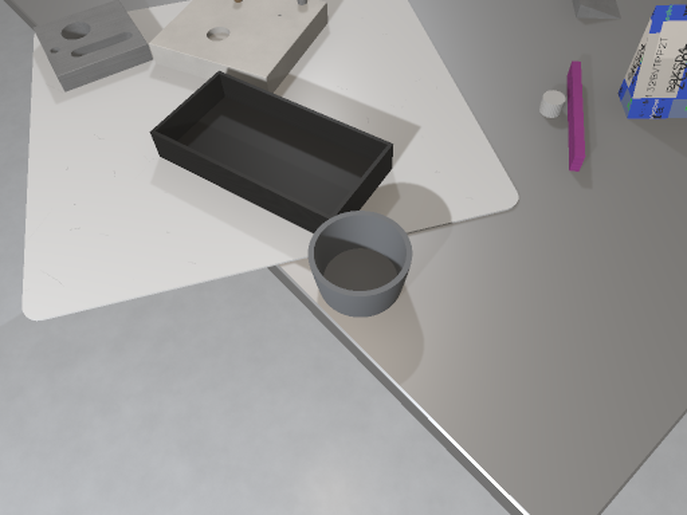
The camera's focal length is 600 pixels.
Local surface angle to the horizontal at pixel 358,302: 85 deg
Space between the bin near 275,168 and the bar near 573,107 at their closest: 179 millimetres
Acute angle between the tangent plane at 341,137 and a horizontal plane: 90 deg
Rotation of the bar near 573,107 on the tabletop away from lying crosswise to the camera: 79 deg
